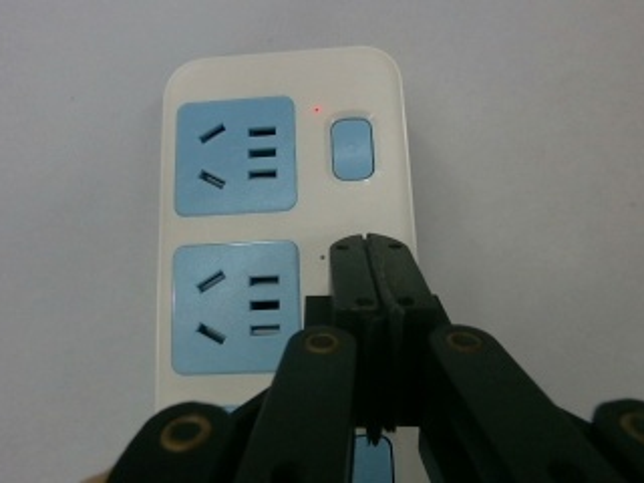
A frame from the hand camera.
Query: Could you work out the distance between the blue rocker switch @ column 353, row 151 and the small red lamp @ column 314, row 109?
Options: 57 mm | 104 mm | 31 mm | 17 mm
Result: 17 mm
Query: does the cream power strip @ column 292, row 83 exceed 80 mm in distance from the camera
Options: No | Yes
Result: Yes
Query: How far would I have to move to get from the cream power strip @ column 292, row 83 to point column 127, row 423 in a straight line?
Options: 234 mm | 118 mm
Result: 118 mm
Query: the camera and point column 626, row 95 less than 90 mm apart?
Options: Yes | No
Result: No
Query: distance from camera to the small red lamp @ column 314, row 109?
Options: 258 mm | 124 mm
Result: 124 mm
